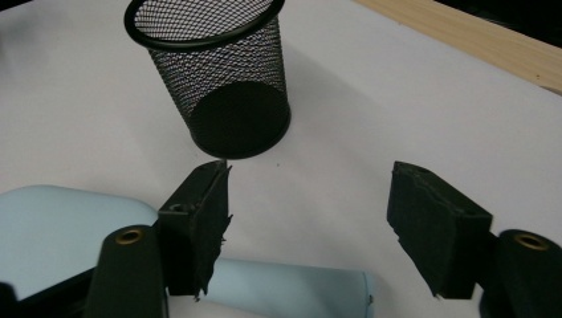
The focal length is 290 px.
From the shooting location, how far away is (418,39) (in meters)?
0.27

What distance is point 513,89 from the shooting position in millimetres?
230

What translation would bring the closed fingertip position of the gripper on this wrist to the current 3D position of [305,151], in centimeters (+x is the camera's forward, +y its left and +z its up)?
(10.4, -1.0, 1.2)

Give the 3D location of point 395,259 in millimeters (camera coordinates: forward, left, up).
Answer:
(167, -67, -58)

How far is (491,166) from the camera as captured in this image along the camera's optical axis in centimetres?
19.5

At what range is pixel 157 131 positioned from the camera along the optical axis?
9.53 inches

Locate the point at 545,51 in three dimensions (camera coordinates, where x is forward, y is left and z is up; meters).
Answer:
(0.269, -0.248, 0.101)

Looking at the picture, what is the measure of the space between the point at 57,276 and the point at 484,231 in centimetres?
17.5

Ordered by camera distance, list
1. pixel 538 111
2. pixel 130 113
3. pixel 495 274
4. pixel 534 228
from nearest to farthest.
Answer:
pixel 495 274
pixel 534 228
pixel 538 111
pixel 130 113

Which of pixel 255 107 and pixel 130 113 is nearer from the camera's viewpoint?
pixel 255 107

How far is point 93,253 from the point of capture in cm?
14.4

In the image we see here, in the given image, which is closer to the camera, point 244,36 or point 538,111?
point 244,36

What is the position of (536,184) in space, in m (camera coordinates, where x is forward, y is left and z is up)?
(0.185, -0.165, -0.017)

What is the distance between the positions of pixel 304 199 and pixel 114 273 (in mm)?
147

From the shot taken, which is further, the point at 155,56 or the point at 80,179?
the point at 80,179

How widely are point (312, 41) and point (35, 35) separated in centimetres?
34.9

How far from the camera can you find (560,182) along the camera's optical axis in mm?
184

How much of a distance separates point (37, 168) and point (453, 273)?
29.2cm

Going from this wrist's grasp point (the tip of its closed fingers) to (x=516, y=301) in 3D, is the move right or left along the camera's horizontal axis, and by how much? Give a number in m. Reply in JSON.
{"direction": "right", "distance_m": 0.033}

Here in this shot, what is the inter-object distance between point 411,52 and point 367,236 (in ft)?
0.60

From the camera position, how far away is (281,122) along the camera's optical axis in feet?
0.71

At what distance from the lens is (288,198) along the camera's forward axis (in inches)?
7.72

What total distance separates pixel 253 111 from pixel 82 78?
0.729 ft

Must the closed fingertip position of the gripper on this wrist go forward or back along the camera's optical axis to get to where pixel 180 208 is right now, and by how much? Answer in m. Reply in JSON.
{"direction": "back", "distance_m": 0.045}

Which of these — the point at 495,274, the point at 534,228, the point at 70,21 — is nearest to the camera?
the point at 495,274

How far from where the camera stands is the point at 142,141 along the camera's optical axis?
0.24m

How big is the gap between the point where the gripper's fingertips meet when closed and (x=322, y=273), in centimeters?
5.8
